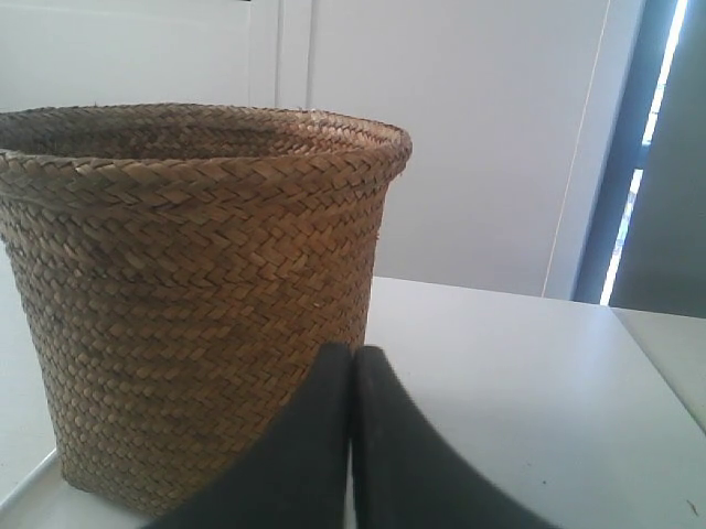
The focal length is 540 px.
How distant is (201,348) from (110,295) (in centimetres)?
5.1

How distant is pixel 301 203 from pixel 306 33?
610 millimetres

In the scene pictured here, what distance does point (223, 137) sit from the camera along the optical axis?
0.46m

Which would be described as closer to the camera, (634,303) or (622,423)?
(622,423)

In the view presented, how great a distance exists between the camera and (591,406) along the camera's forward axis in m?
0.49

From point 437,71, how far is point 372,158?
0.57 m

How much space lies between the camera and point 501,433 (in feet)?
1.46

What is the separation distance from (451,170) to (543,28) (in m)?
0.23

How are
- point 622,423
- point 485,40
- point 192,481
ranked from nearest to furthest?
point 192,481 < point 622,423 < point 485,40

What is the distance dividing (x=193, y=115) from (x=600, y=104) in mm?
588

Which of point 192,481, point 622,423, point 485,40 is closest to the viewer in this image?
point 192,481

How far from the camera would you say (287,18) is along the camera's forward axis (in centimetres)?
79.4

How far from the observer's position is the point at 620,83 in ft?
2.50

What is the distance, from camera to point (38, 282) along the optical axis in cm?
28.3

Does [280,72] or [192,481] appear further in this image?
[280,72]

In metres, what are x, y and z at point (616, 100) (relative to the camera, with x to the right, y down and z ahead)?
(0.372, -0.197, 0.772)

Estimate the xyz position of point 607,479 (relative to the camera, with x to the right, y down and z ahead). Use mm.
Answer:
(187, 176, 402)

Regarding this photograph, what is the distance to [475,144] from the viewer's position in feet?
2.67

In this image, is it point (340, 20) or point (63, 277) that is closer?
point (63, 277)

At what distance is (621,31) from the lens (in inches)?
29.22

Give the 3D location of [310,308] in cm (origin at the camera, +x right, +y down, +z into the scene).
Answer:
(-2.3, 3.7, 29.7)

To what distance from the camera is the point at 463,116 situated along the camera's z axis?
806 mm

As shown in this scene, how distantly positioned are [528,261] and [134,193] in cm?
74.5
